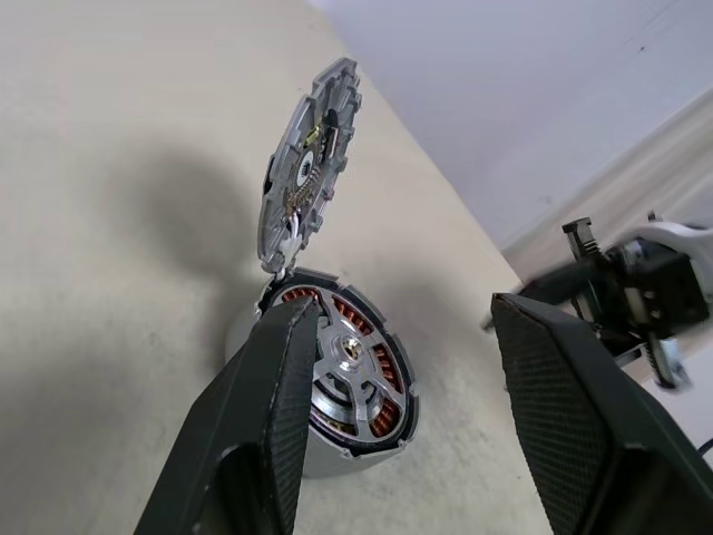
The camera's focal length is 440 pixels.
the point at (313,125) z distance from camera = 17 centimetres
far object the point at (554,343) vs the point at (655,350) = The point at (655,350)
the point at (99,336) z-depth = 15 centimetres
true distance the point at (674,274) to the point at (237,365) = 22 centimetres
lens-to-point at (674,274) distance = 21 centimetres
